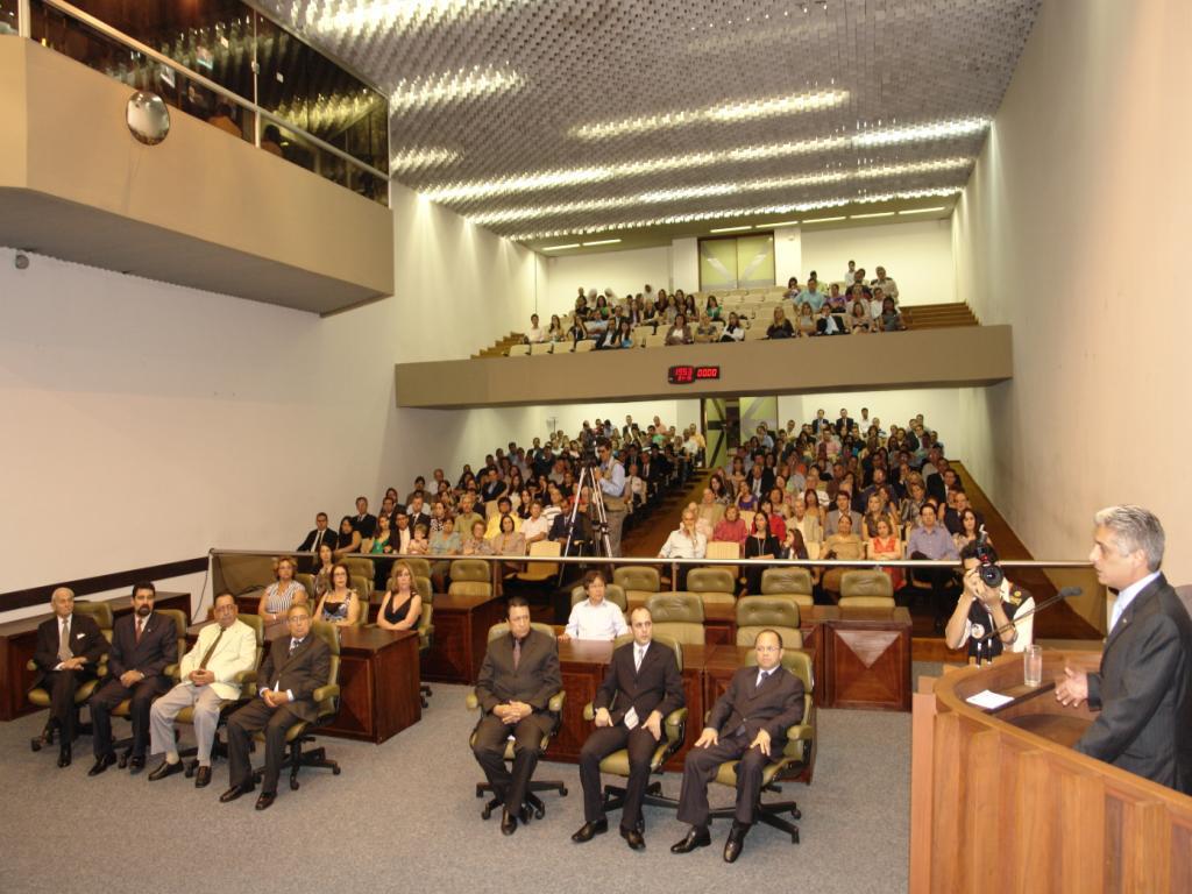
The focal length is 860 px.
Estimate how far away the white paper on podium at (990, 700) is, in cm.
281.6
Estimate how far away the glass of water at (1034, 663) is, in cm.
305.1
